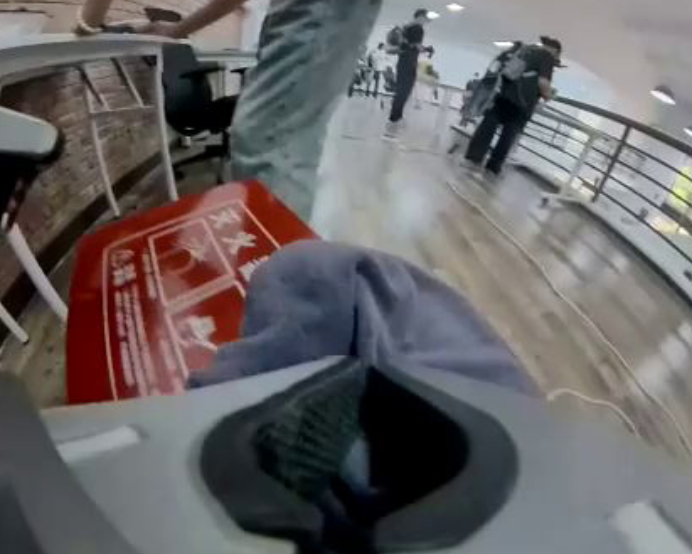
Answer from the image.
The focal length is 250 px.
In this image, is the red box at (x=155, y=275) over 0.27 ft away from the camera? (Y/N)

Y.

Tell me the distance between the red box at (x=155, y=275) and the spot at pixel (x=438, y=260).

Approximately 3.5 ft.

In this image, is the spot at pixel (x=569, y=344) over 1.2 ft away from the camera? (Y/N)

Y.

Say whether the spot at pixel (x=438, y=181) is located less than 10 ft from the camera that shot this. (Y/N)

Y.

